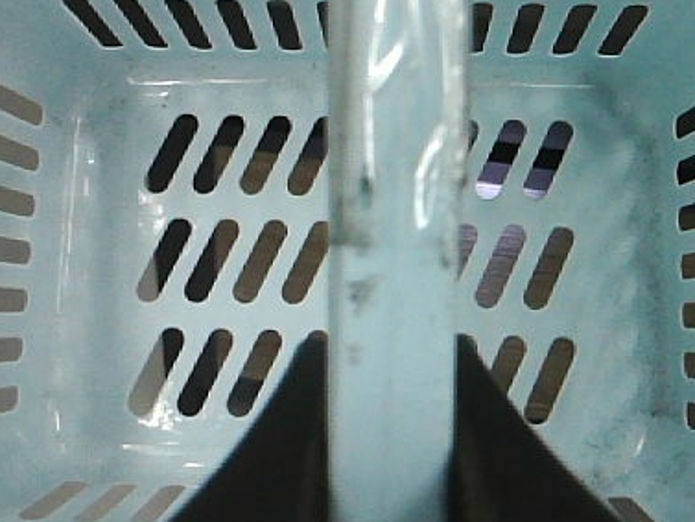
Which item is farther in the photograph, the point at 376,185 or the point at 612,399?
the point at 612,399

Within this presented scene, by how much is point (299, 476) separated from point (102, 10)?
254mm

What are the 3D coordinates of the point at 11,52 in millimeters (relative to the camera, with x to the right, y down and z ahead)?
(-109, -68, 296)

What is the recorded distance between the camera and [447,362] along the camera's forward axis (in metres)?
0.092

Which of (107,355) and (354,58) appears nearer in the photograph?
(354,58)

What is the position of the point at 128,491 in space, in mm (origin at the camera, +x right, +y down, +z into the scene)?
(-75, 78, 326)

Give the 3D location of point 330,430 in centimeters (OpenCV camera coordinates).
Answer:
(-0.2, 1.7, 9.3)

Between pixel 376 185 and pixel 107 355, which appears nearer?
pixel 376 185

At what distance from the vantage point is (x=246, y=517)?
7.9 centimetres

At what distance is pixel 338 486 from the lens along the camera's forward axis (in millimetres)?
91

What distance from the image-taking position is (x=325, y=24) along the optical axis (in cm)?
30.9

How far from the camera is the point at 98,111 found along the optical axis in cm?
35.1

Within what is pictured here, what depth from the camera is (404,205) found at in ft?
0.315

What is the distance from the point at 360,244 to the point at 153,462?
0.265 m

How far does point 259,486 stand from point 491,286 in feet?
0.883

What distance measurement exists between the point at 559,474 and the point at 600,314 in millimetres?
263

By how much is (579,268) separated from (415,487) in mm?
262

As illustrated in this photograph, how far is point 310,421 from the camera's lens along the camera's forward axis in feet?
0.311

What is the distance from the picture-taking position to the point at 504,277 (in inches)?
13.60

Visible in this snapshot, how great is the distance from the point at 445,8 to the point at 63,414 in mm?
280

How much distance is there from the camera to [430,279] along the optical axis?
0.095 m
